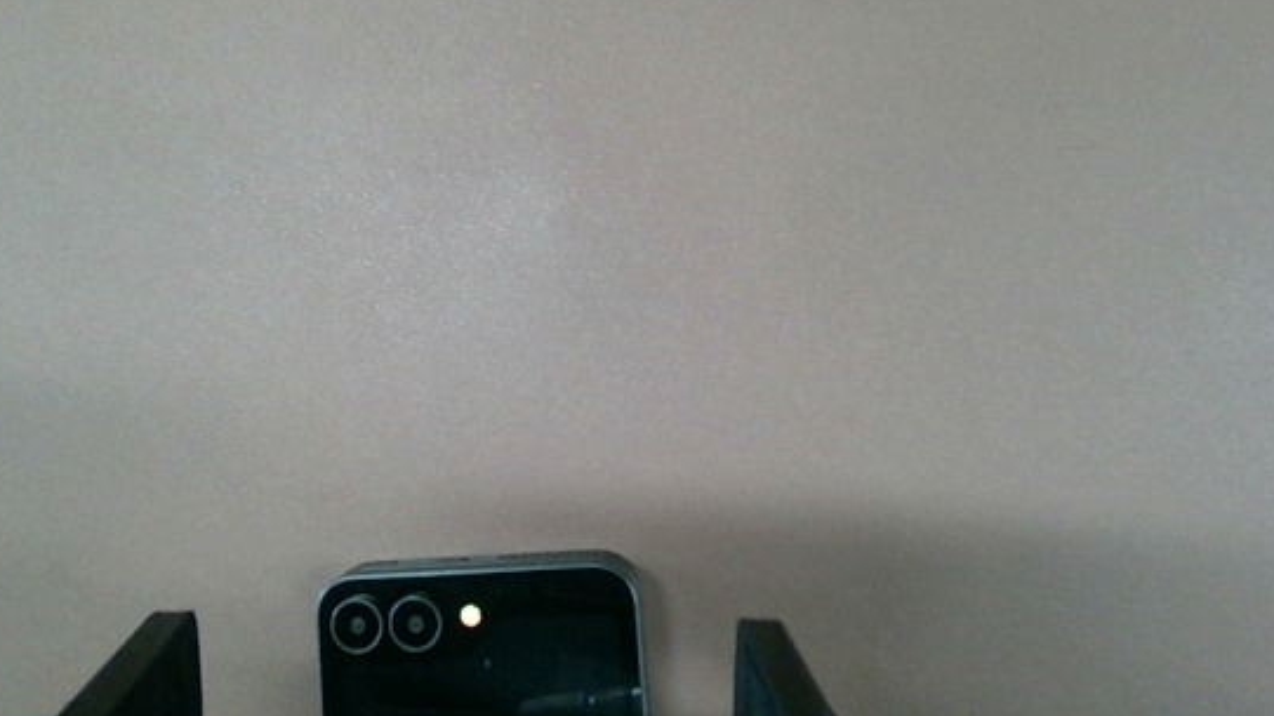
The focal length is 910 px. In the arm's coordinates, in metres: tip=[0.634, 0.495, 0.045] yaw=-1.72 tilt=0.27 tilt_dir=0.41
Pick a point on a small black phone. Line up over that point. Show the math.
Small black phone: at (486, 705)
Where the gripper would land: (509, 599)
Gap right in the image ≈ -0.006 m
Gap up in the image ≈ -0.023 m
Image right, in the arm's axes = (cos(yaw), sin(yaw)) = (cos(-1.72), sin(-1.72)) = (-0.149, -0.989)
Image up, in the arm's axes = (-sin(yaw), cos(yaw)) = (0.989, -0.149)
Move = gap right · image right + gap up · image up = -0.006 · (-0.149, -0.989) + (-0.023) · (0.989, -0.149) = (-0.022, 0.009) m
New position = tip + move = (0.634, 0.495) + (-0.022, 0.009) = (0.612, 0.504) m
Length of the move = √((-0.022)² + 0.009²) = 0.024 m
Lined up before the move (within 0.02 m)? 0.024 ≥ 0.02, so no
